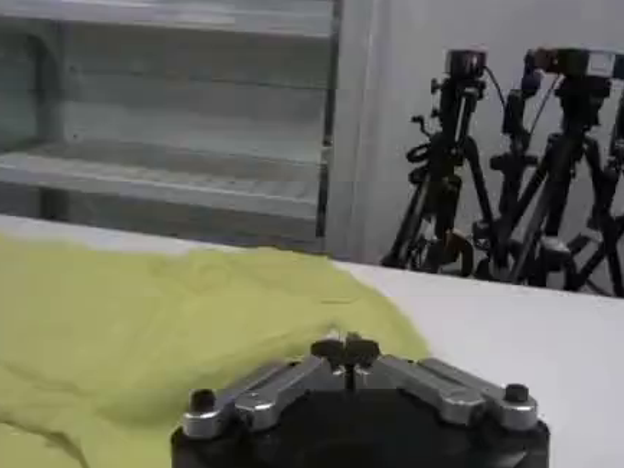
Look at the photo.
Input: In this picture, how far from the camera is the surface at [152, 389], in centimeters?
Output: approx. 31.8 centimeters
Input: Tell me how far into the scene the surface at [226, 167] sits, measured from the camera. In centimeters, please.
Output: approx. 125.3 centimeters
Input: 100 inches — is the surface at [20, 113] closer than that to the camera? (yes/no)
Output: yes
